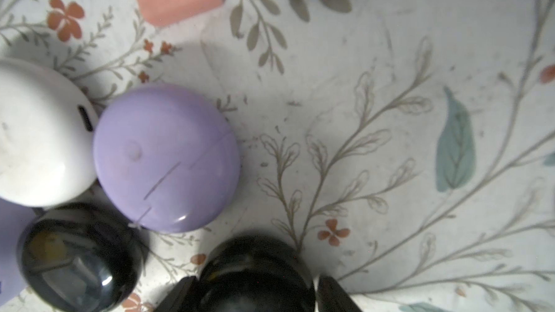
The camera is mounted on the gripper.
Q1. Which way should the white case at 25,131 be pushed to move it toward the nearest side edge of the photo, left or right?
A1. Left

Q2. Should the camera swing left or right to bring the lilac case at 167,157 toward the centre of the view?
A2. Left

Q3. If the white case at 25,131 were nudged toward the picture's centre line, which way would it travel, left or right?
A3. Right

